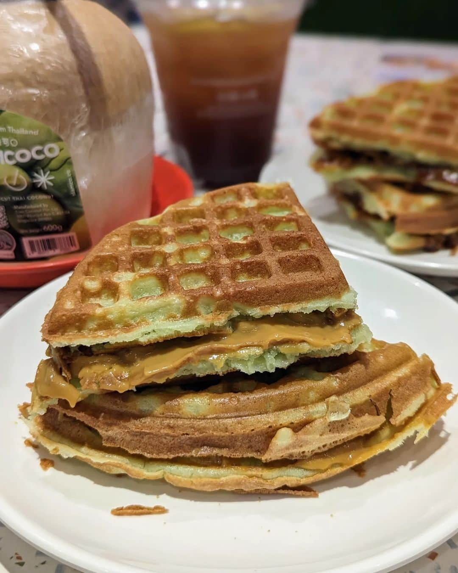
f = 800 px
> Could a parallel gripper set to 30 centimetres close around the waffle sandwich at <224, 355>?
yes
> Do you think the golden brown waffle crust at <256, 473> or the waffle crumb at <139, 510> is bigger in real life?
the golden brown waffle crust
> I need the width of the brown liquid in cup.
7.0 centimetres
> Compute the norm of the vector from the waffle crumb at <139, 510> to the brown liquid in cup at <222, 90>.
28.1 centimetres
> How far from the camera would you say the waffle sandwich at <224, 355> is?
27.7 centimetres
> Which of the brown liquid in cup and the waffle crumb at <139, 510> is at the greater distance from the camera?
the brown liquid in cup
> How long does the brown liquid in cup measure from end to end?
9.9 centimetres
